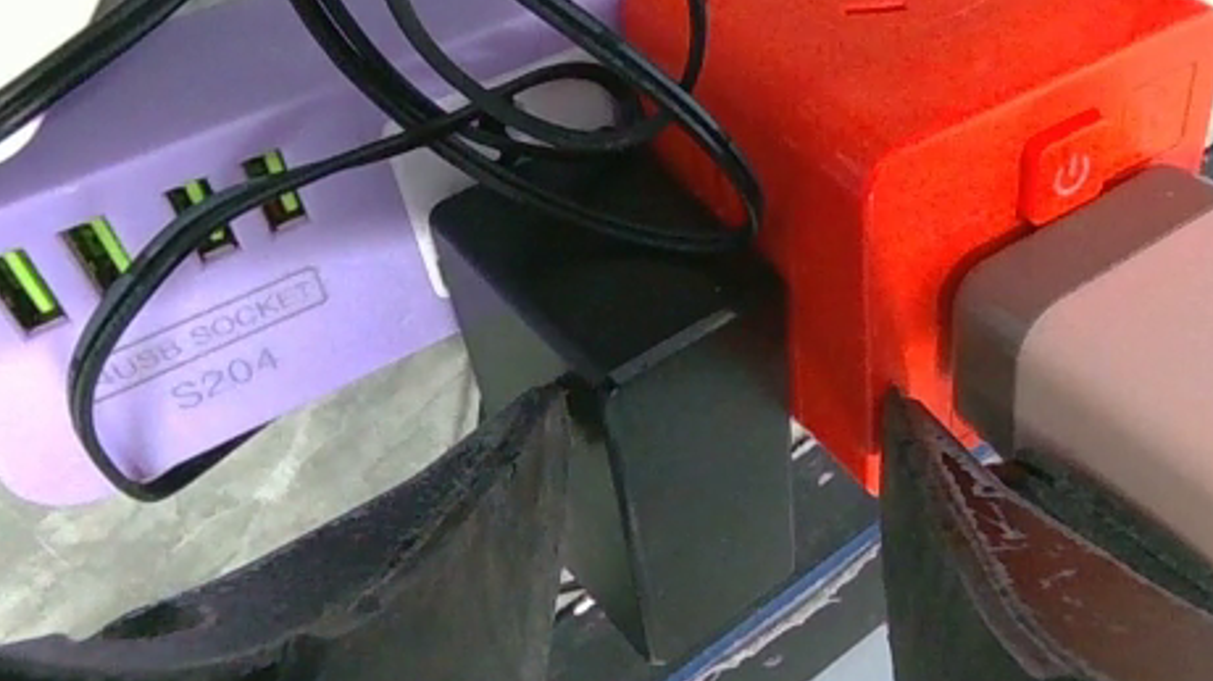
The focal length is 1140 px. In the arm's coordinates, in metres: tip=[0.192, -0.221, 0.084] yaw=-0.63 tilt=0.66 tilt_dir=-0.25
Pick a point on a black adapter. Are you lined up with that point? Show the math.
Black adapter: pixel (619, 356)
Spot straight below the gripper: (724, 413)
Gap right in the picture ≈ -0.013 m
Gap up in the picture ≈ 0.016 m
Picture right, in the arm's axes = (cos(yaw), sin(yaw)) = (cos(-0.63), sin(-0.63)) = (0.808, -0.589)
Picture up, in the arm's axes = (-sin(yaw), cos(yaw)) = (0.589, 0.808)
Move = gap right * picture right + gap up * picture up = -0.013 * (0.808, -0.589) + 0.016 * (0.589, 0.808) = (-0.001, 0.021) m
Goal = tip + move = (0.192, -0.221) + (-0.001, 0.021) = (0.191, -0.200) m
Distance to move = sqrt((-0.001)^2 + 0.021^2) = 0.021 m
Lined up (within 0.02 m)? 0.021 >= 0.02, so no
